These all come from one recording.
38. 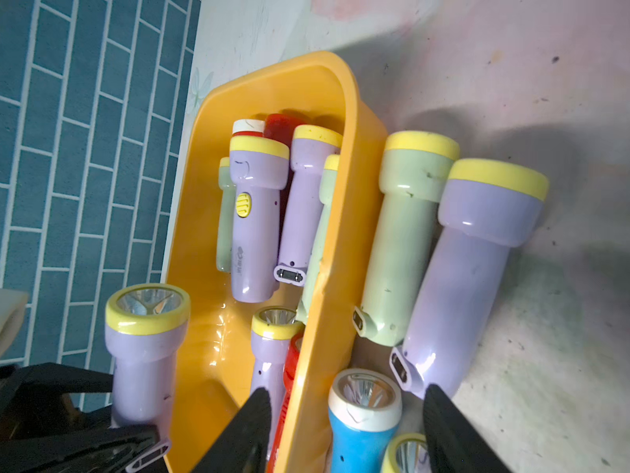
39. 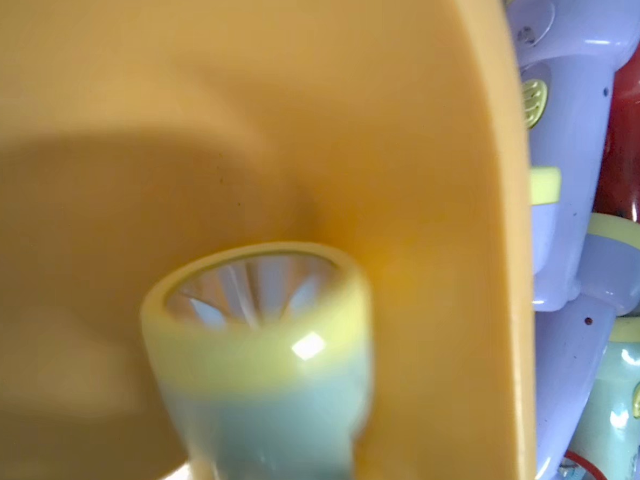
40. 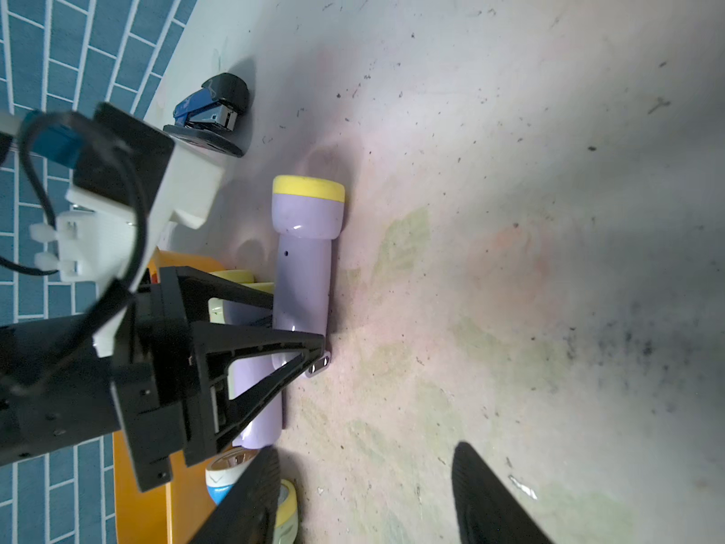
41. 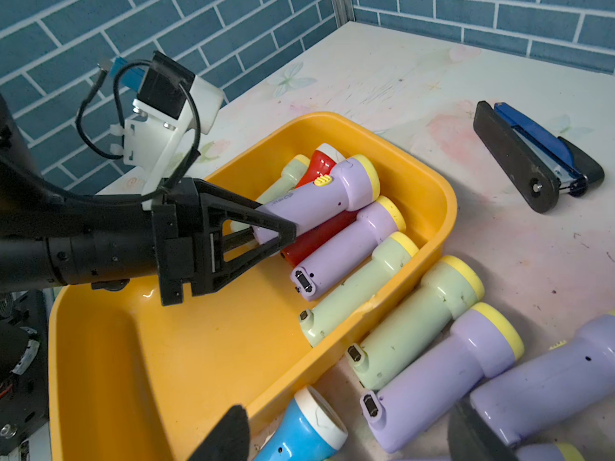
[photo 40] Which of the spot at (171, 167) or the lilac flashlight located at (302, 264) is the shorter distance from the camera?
spot at (171, 167)
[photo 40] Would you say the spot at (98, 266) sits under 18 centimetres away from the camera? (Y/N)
Y
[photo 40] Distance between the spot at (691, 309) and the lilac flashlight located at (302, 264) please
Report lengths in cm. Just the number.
17.7
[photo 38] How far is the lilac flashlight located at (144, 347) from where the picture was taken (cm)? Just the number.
17.5
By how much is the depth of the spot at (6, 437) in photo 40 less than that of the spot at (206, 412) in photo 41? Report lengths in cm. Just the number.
18.3
